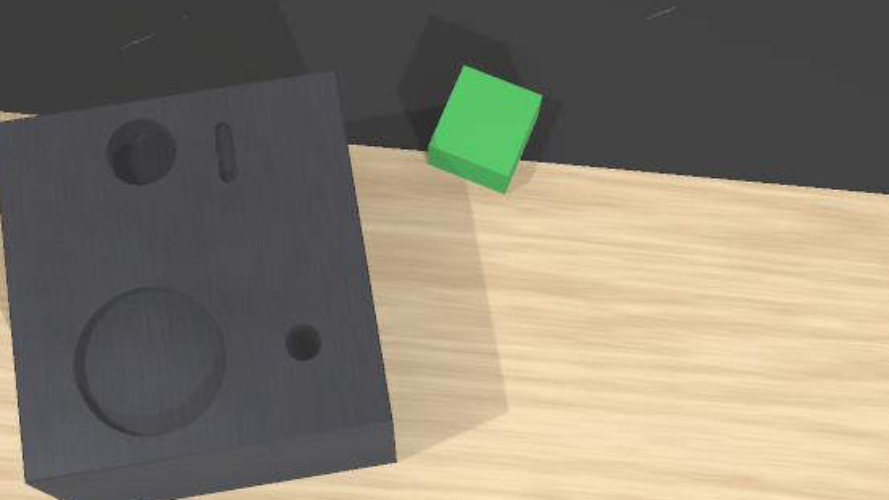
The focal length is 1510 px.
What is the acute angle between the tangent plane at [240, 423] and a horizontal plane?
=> ~0°
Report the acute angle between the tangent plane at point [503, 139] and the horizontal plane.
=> ~0°
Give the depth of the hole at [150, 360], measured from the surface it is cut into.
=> ~0.5 cm
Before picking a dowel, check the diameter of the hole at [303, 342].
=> ~0.9 cm
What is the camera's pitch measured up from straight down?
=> ~15°
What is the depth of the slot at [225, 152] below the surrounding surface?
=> ~0.3 cm
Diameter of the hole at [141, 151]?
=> ~1.8 cm
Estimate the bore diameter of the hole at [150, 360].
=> ~3.8 cm
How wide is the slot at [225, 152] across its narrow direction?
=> ~0.5 cm
